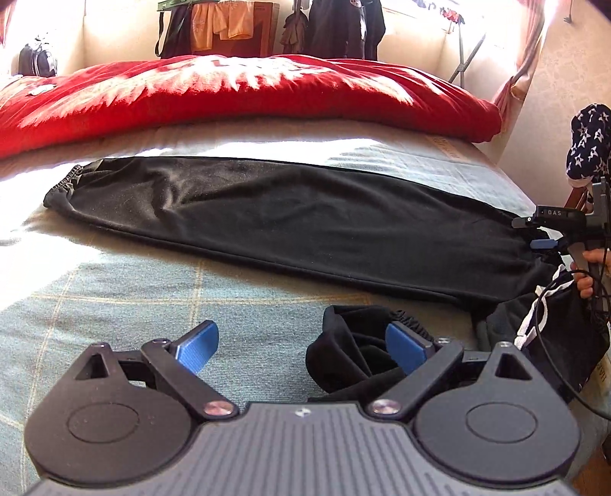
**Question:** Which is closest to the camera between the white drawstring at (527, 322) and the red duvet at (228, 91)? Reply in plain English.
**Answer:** Between the red duvet at (228, 91) and the white drawstring at (527, 322), the nearer to the camera turns out to be the white drawstring.

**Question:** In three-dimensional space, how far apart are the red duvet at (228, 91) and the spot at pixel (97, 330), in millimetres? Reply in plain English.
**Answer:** Measured point to point, the red duvet at (228, 91) and the spot at pixel (97, 330) are 517 mm apart.

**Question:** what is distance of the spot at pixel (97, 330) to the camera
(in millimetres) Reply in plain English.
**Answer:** The spot at pixel (97, 330) lies at roughly 208 mm from the camera.

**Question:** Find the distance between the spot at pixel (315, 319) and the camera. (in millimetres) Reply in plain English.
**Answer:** The spot at pixel (315, 319) sits 249 mm from the camera.

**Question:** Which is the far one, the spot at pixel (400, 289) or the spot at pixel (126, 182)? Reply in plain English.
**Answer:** Ranking the spot at pixel (400, 289) and the spot at pixel (126, 182) by depth, the farther comes out as the spot at pixel (126, 182).

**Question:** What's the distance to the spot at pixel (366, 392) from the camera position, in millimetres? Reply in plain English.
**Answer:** In this image, the depth of the spot at pixel (366, 392) is roughly 165 mm.

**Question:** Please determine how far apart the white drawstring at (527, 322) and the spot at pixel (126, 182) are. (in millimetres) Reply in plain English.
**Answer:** Straight-line distance, the white drawstring at (527, 322) to the spot at pixel (126, 182): 576 mm.

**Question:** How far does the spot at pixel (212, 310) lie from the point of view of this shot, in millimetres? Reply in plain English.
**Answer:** The camera depth at the spot at pixel (212, 310) is 241 mm.

